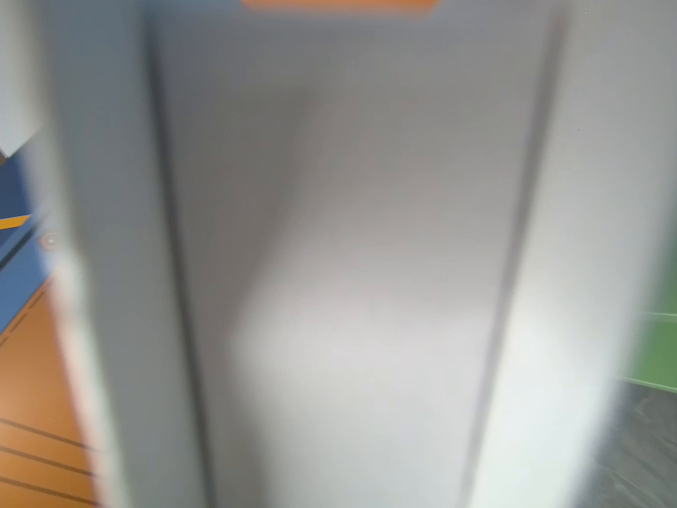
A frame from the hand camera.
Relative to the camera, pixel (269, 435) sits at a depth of 9 centimetres.
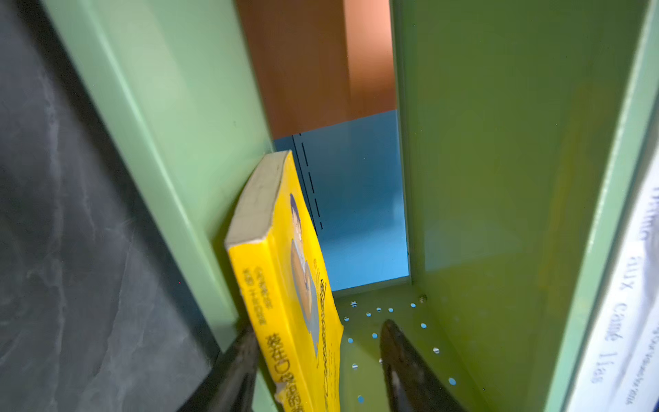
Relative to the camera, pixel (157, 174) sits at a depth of 7 centimetres.
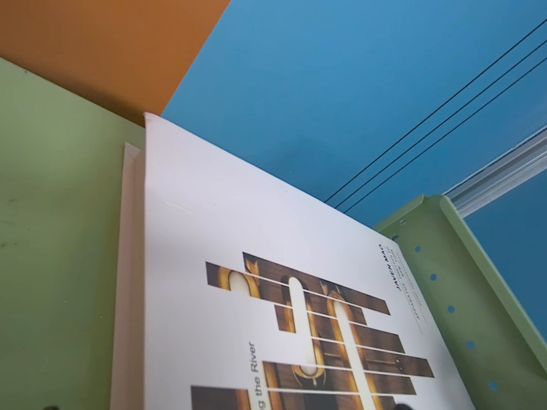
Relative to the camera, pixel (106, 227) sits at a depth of 15 centimetres.
